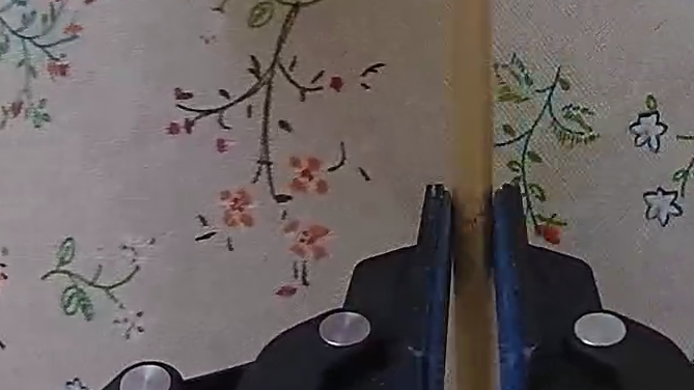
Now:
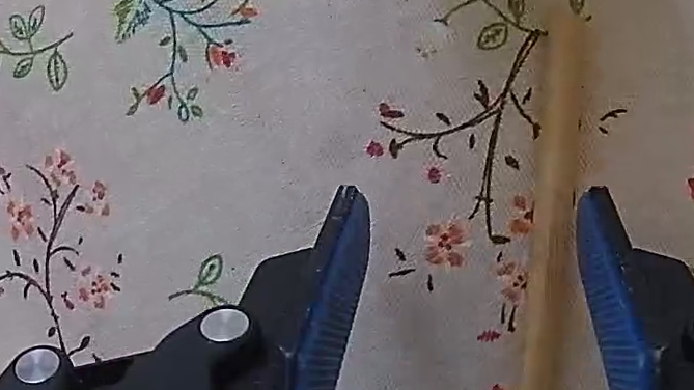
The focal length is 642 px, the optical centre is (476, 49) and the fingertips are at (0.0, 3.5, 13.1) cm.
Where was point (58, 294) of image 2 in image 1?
out of view
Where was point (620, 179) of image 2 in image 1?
[386, 132]
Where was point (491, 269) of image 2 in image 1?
[278, 227]
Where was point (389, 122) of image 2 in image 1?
[183, 104]
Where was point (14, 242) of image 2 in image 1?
out of view
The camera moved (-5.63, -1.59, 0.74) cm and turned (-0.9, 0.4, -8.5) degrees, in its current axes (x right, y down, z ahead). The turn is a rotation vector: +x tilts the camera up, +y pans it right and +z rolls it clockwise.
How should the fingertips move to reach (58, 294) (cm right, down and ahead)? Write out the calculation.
Match in image 1: out of view, so can't triangulate
Estimated depth ~ 13.0 cm
Right of the camera ~ -10.7 cm
Down from the camera ~ 6.3 cm
Offset = (right, down, depth) - fingertips = (-10.7, 6.3, 13.0) - (0.0, 3.5, 13.1) = (-10.7, 2.8, -0.1) cm
Between the fingers? no
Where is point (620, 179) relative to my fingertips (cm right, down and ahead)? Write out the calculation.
Match in image 1: (386, 132)
Lens distortion: small
With the camera's turn undone = (386, 132) rotated by (0.9, -0.4, 8.5) degrees = (371, 107)
Parallax in x = 371 - 620 = -249 px
Pixels from centre = 371 - 476 = -105 px
Depth = (focal length * move right - pixels from centre * move ahead) / parallax = (642 * (-5.63) - (-105) * 0.74) / (-249) = (-3614.46 - (-77.7)) / (-249) = -3536.76 / (-249) = 14.2 cm
Right of the camera ~ 3.3 cm
Down from the camera ~ 3.0 cm
Offset = (right, down, depth) - fingertips = (3.3, 3.0, 14.2) - (0.0, 3.5, 13.1) = (3.3, -0.5, 1.1) cm
Between the fingers? maybe
